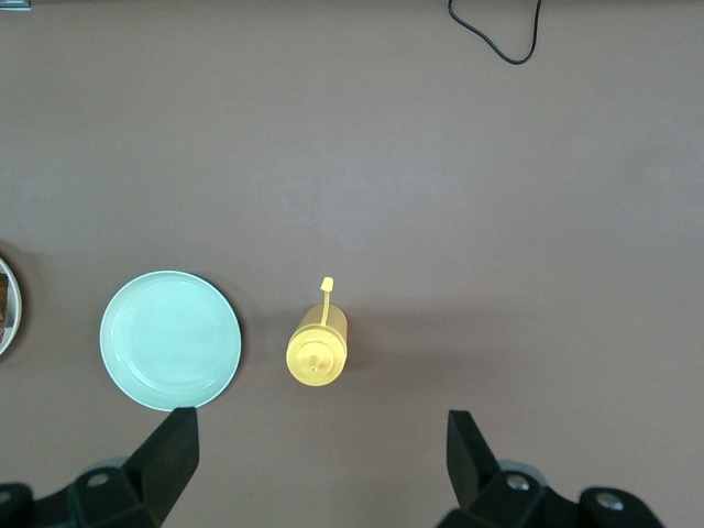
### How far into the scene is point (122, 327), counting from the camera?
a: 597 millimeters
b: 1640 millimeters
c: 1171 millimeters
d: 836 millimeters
a

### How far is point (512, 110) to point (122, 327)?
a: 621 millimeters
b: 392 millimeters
a

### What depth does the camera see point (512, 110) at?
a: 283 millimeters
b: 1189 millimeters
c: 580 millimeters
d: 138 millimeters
c

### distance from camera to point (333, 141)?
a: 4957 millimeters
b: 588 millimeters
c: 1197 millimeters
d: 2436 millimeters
b

